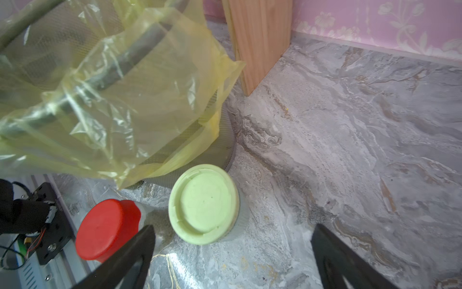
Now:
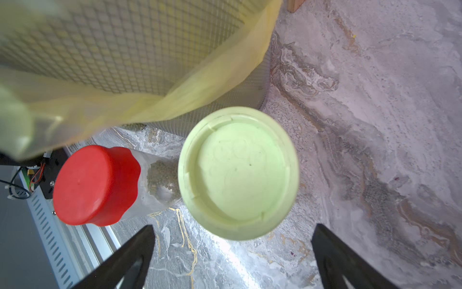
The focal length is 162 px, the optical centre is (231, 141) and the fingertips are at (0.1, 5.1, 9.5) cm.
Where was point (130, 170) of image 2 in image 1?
[134, 214]
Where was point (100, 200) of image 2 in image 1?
[114, 236]
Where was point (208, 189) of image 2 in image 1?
[186, 216]
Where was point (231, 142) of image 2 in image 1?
[200, 185]
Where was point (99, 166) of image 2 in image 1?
[113, 212]
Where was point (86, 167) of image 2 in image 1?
[103, 215]
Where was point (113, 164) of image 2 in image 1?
[123, 210]
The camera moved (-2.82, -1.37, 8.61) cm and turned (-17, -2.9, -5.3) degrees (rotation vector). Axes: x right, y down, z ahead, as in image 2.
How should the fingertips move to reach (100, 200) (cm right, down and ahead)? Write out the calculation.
Same point in image 1: (114, 236)
Lens distortion: small
Corrected for the turn = (114, 236) rotated by (17, 2.9, 5.3) degrees = (132, 169)
Shift in x = 132 - 100 = 32 px
Pixels from centre = 132 - 231 = -99 px
Depth = (focal length * move right - pixels from centre * move ahead) / shift = (162 * (-2.82) - (-99) * 8.61) / 32 = (-456.84 - (-852.39)) / 32 = 395.55 / 32 = 12.4 cm
Right of the camera: about -10.0 cm
Down from the camera: about 4.1 cm
From the fingertips = (right, down, depth) - fingertips = (-10.0, 4.1, 12.4) - (0.1, 5.1, 9.5) = (-10.1, -1.0, 2.9) cm
Between the fingers? no
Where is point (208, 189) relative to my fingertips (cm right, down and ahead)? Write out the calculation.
Same point in image 1: (186, 216)
Lens distortion: small, but non-square pixels can throw off triangulation
Depth by eye: about 10.8 cm
Right of the camera: about -1.5 cm
Down from the camera: about 3.0 cm
From the fingertips = (right, down, depth) - fingertips = (-1.5, 3.0, 10.8) - (0.1, 5.1, 9.5) = (-1.6, -2.1, 1.3) cm
Between the fingers? no
